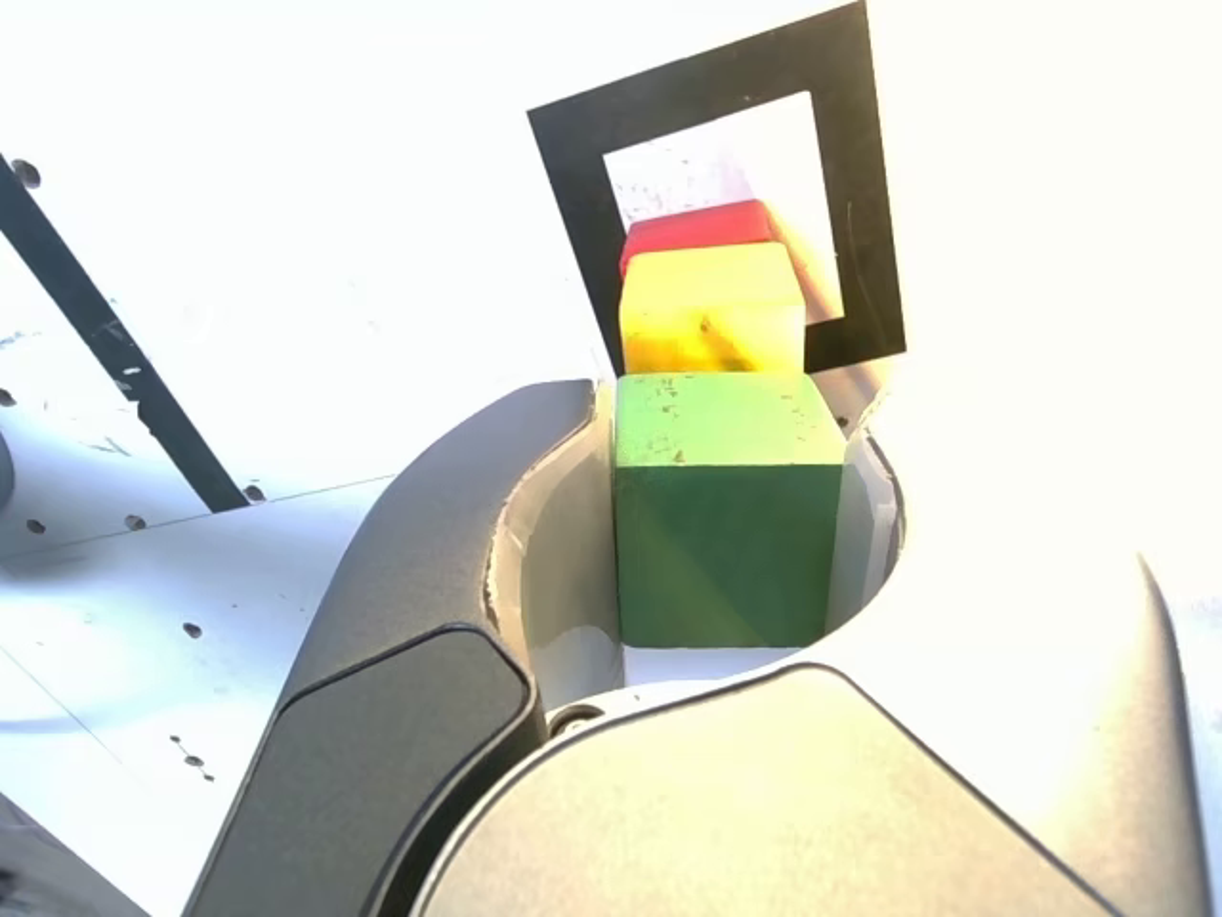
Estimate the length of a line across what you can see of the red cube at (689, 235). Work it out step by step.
Physical size ≈ 4.4 cm
Edges: (624, 251), (770, 217)
Apparent size = √((770 - 624)² + (251 - 217)²) = 150 px
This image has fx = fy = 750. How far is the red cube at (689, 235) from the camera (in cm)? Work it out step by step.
Depth = focal length · physical size / apparent size = 750 · 4.4 / 150 = 22.0 cm
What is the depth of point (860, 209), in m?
0.22
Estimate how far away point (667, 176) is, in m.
0.23
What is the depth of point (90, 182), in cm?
24.4
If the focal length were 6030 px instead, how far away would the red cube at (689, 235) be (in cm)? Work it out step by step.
Depth = focal length · physical size / apparent size = 6030 · 4.4 / 150 = 176.9 cm
